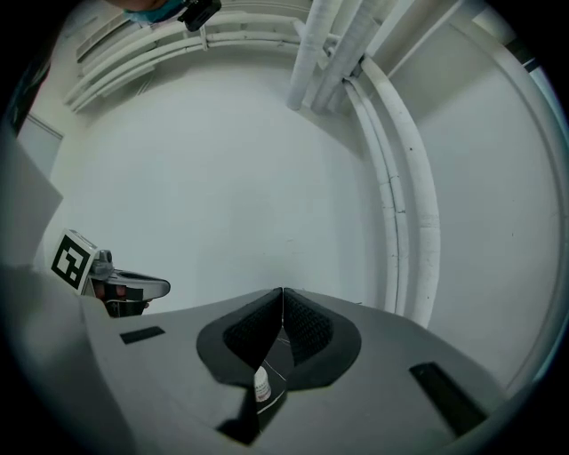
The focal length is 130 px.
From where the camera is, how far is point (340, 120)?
87.8 centimetres

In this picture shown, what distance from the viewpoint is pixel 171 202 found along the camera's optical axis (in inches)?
25.46

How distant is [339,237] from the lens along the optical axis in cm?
79.9

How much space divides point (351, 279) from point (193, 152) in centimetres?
130.2

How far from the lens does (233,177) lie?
2.364ft

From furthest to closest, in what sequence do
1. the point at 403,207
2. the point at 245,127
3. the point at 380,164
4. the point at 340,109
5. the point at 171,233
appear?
the point at 340,109 > the point at 245,127 > the point at 171,233 > the point at 380,164 > the point at 403,207

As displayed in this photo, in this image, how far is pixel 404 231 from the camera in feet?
1.512

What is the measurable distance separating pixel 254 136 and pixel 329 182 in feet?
1.854

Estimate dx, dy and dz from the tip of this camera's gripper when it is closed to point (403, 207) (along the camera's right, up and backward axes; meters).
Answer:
(0.507, 0.129, -0.353)

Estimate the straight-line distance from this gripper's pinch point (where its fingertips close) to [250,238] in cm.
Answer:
63.8

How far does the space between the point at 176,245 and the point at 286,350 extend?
748 millimetres

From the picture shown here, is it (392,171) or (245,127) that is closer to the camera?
(392,171)

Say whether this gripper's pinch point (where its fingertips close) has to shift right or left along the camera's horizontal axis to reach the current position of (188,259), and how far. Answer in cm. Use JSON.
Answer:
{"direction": "left", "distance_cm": 53.7}

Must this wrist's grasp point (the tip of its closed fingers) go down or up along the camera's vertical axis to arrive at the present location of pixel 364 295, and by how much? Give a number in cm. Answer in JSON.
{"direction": "down", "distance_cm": 44.3}

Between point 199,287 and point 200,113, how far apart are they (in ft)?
3.838

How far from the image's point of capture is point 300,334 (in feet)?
0.258

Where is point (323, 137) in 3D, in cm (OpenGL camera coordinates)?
(27.0, 62.9, -83.7)

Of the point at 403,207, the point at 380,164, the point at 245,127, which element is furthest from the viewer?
the point at 245,127

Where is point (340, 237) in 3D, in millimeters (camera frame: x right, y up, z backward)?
(348, -77, -801)

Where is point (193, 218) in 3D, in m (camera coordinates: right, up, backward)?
(-0.515, 0.041, -0.668)

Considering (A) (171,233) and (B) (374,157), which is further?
(A) (171,233)

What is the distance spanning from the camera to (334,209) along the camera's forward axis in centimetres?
80.8

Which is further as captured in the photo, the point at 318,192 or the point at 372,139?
the point at 318,192

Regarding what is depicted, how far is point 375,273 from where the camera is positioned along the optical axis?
0.825m

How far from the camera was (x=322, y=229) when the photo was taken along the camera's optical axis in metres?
0.785

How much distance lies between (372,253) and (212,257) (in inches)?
40.04

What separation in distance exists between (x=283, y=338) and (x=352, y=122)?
1416mm
